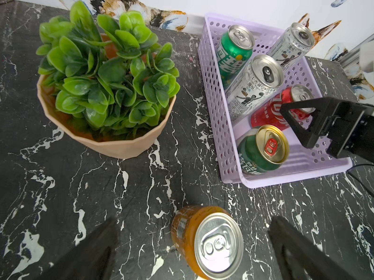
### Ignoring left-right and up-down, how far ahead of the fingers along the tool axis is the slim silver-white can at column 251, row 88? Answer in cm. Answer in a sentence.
Projected onto the approach axis, the distance from the fingertips to the slim silver-white can at column 251, row 88 comes to 16.7 cm.

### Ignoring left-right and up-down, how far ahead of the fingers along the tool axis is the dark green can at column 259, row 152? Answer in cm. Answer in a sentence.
Projected onto the approach axis, the distance from the fingertips to the dark green can at column 259, row 152 comes to 11.9 cm.

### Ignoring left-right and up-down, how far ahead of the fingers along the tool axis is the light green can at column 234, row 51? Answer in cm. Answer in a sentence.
Projected onto the approach axis, the distance from the fingertips to the light green can at column 234, row 51 comes to 25.3 cm.

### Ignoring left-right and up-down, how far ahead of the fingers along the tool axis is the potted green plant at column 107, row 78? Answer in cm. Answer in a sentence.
Projected onto the approach axis, the distance from the fingertips to the potted green plant at column 107, row 78 comes to 9.1 cm.

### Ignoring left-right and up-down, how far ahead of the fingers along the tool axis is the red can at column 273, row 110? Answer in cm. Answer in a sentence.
Projected onto the approach axis, the distance from the fingertips to the red can at column 273, row 110 comes to 22.5 cm.

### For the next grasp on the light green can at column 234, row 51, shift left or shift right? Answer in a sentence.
To grasp the light green can at column 234, row 51, the jaws have to slide right.

